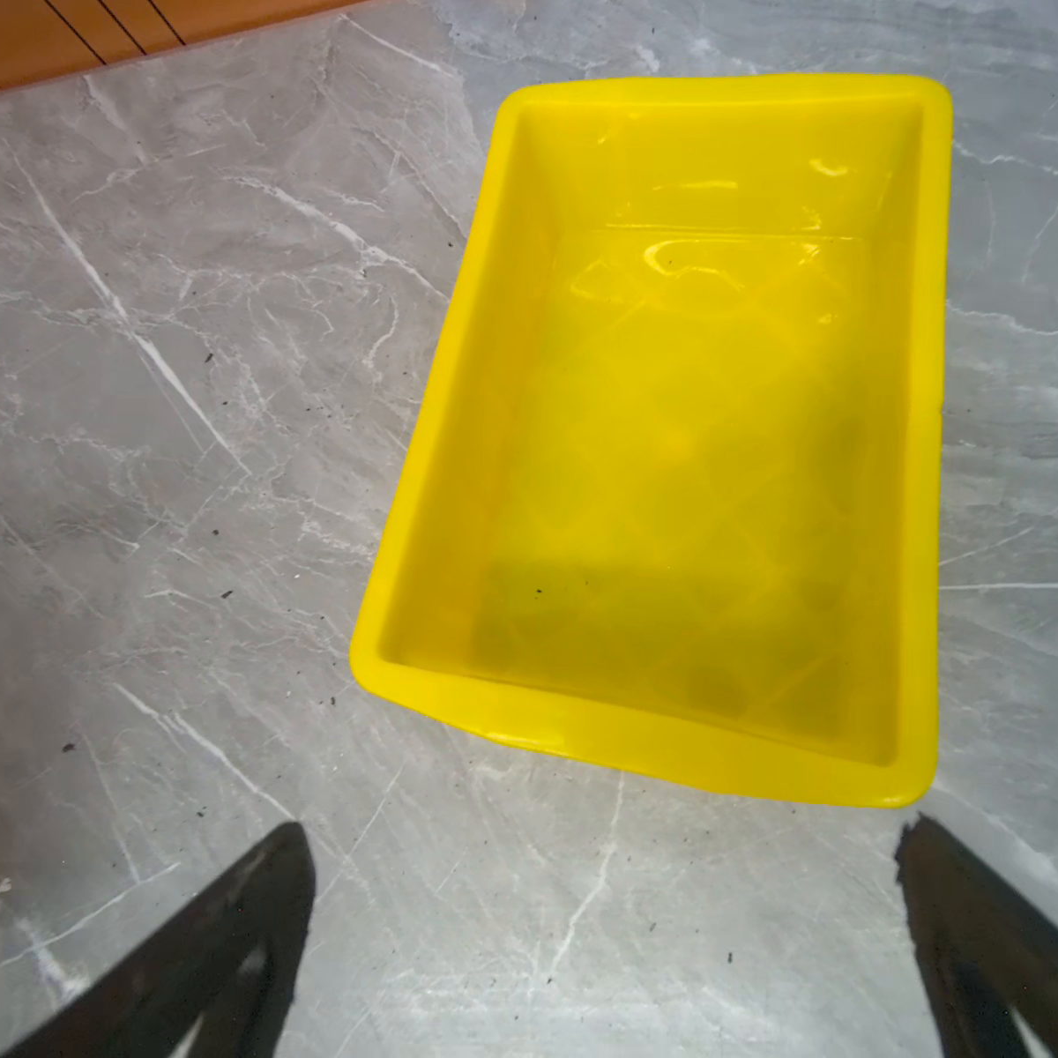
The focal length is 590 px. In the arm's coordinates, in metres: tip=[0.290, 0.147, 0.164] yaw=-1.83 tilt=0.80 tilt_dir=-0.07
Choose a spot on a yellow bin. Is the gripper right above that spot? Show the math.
Yellow bin: at (651, 592)
Spot straight below the gripper: (684, 787)
Error right in the image ≈ -0.011 m
Error up in the image ≈ 0.072 m
Image right, in the arm's axes = (cos(yaw), sin(yaw)) = (cos(-1.83), sin(-1.83)) = (-0.256, -0.967)
Image up, in the arm's axes = (-sin(yaw), cos(yaw)) = (0.967, -0.256)
Move = error right × image right + error up × image up = -0.011 × (-0.256, -0.967) + 0.072 × (0.967, -0.256) = (0.072, -0.008) m
New position = tip + move = (0.290, 0.147) + (0.072, -0.008) = (0.362, 0.139) m
Length of the move = √(0.072² + (-0.008)²) = 0.072 m
Lined up (within 0.02 m)? 0.072 ≥ 0.02, so no
